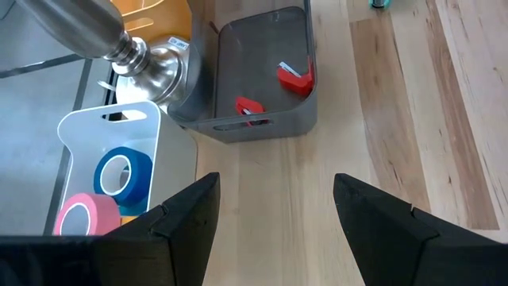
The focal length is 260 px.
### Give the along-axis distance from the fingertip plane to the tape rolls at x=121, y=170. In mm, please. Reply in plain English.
Along the gripper's pointing direction, the tape rolls at x=121, y=170 lies ahead of the fingertips by 154 mm.

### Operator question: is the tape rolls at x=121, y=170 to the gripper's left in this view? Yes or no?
yes

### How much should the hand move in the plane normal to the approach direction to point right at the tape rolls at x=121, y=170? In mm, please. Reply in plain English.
Aligning the claw with the tape rolls at x=121, y=170 in the end effector's frame takes 156 mm left and 64 mm down.

